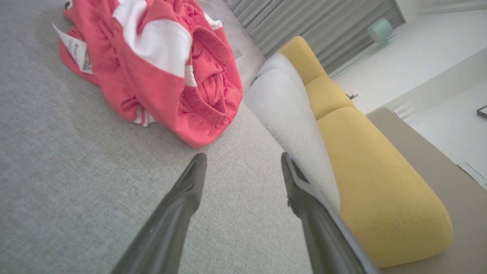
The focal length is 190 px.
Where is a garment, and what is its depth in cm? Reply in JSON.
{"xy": [166, 77], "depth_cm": 14.3}
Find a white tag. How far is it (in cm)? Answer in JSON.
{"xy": [75, 45], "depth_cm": 14.6}
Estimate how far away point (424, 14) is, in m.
2.551
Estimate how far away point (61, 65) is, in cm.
15.3
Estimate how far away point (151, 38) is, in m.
0.139
